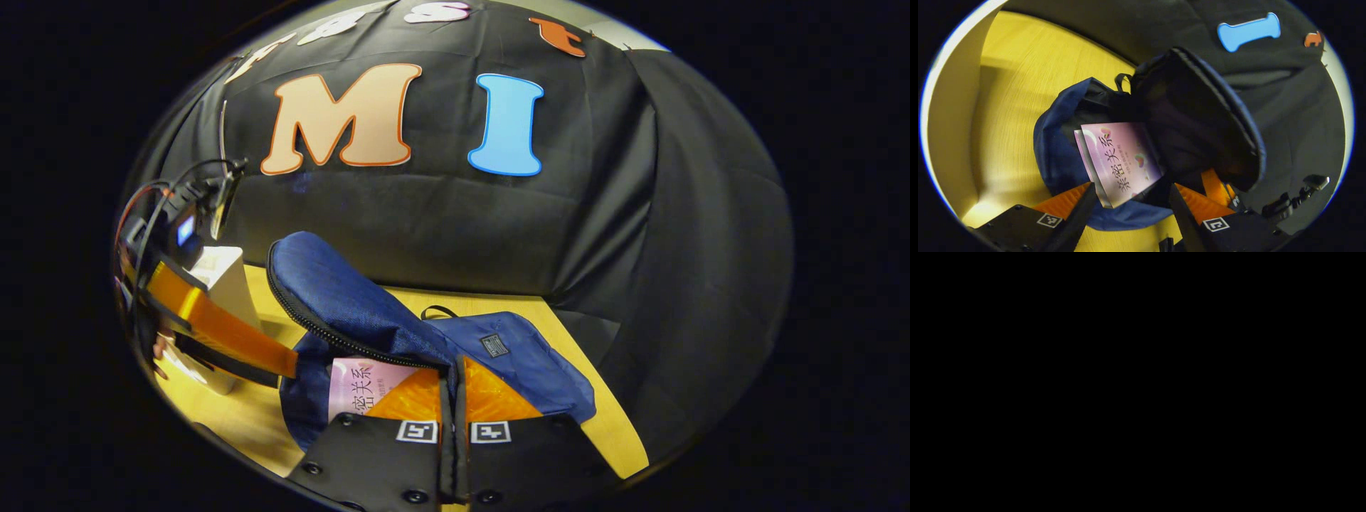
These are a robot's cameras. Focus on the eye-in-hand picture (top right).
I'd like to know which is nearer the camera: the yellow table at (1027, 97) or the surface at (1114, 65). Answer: The yellow table at (1027, 97) is closer to the camera.
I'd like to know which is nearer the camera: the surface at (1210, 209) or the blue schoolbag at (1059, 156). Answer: The surface at (1210, 209) is closer to the camera.
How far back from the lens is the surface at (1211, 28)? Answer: Close to 22.5 centimeters.
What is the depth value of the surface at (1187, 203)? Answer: Its depth is about 10.0 centimeters.
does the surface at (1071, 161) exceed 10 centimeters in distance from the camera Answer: Yes.
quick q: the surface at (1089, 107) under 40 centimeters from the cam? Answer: Yes.
